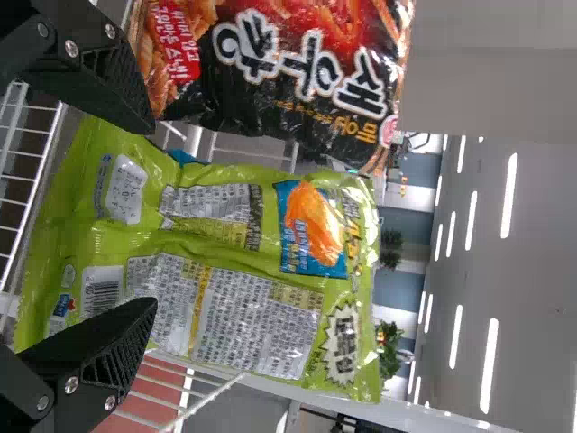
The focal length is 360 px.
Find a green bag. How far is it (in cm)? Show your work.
Position in the image: (225, 271)
Opposite edges: (32, 230), (373, 280)
Size in the image = √((373 − 32)² + (280 − 230)²) = 345 px
Actual size ≈ 22.3 cm
Distance from the camera = focal length × actual size ÷ size in the image = 360 × 22.3 ÷ 345 = 23.3 cm
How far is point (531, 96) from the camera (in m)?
1.45
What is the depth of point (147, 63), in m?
0.22
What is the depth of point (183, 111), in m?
0.24
